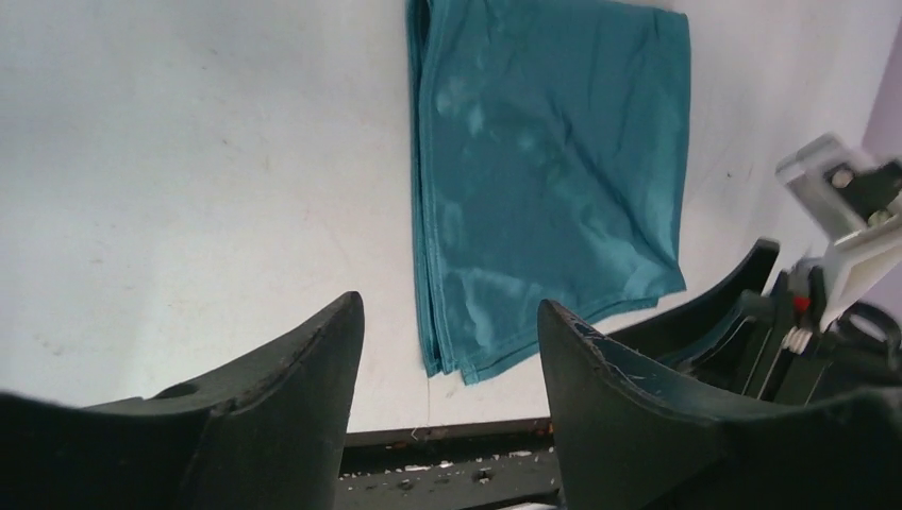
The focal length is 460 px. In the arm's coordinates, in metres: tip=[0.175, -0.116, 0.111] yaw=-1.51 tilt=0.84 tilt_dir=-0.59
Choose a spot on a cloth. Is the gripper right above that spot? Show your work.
Cloth: at (549, 79)
Spot straight below the gripper: (331, 249)
Error right in the image ~ 0.146 m
Error up in the image ~ 0.092 m
Image right, in the arm's axes = (cos(yaw), sin(yaw)) = (cos(-1.51), sin(-1.51)) = (0.061, -0.998)
Image up, in the arm's axes = (-sin(yaw), cos(yaw)) = (0.998, 0.061)
Move = error right * image right + error up * image up = 0.146 * (0.061, -0.998) + 0.092 * (0.998, 0.061) = (0.101, -0.140) m
New position = tip + move = (0.175, -0.116) + (0.101, -0.140) = (0.276, -0.256) m
Length of the move = sqrt(0.101**2 + (-0.140)**2) = 0.173 m
Lined up (within 0.02 m)? 0.173 >= 0.02, so no
